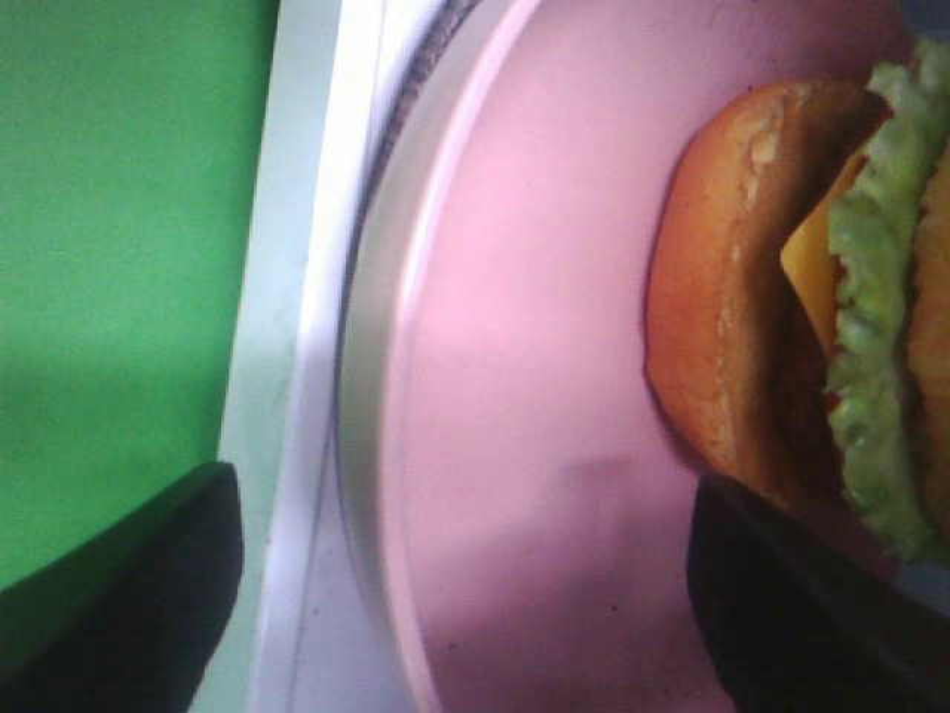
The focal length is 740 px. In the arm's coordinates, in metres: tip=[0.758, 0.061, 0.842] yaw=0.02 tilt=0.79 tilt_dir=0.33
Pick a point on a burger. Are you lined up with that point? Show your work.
Burger: pixel (809, 297)
Going straight down, the gripper lands at: (427, 501)
Gap right in the image ≈ 0.050 m
Gap up in the image ≈ 0.036 m
Image right, in the arm's axes = (cos(yaw), sin(yaw)) = (cos(0.02), sin(0.02)) = (1.000, 0.020)
Image up, in the arm's axes = (-sin(yaw), cos(yaw)) = (-0.020, 1.000)
Move = gap right * image right + gap up * image up = 0.050 * (1.000, 0.020) + 0.036 * (-0.020, 1.000) = (0.049, 0.037) m
New position = tip + move = (0.758, 0.061) + (0.049, 0.037) = (0.807, 0.098) m
Distance to move = sqrt(0.049^2 + 0.037^2) = 0.061 m
Lined up (within 0.02 m)? 0.061 >= 0.02, so no
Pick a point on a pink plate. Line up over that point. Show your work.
Pink plate: pixel (520, 418)
Going straight down, the gripper lands at: (427, 501)
Gap right in the image ≈ 0.024 m
Gap up in the image ≈ 0.011 m
Image right, in the arm's axes = (cos(yaw), sin(yaw)) = (cos(0.02), sin(0.02)) = (1.000, 0.020)
Image up, in the arm's axes = (-sin(yaw), cos(yaw)) = (-0.020, 1.000)
Move = gap right * image right + gap up * image up = 0.024 * (1.000, 0.020) + 0.011 * (-0.020, 1.000) = (0.024, 0.011) m
New position = tip + move = (0.758, 0.061) + (0.024, 0.011) = (0.782, 0.072) m
Distance to move = sqrt(0.024^2 + 0.011^2) = 0.026 m
Lined up before the move (within 0.02 m)? 0.026 >= 0.02, so no
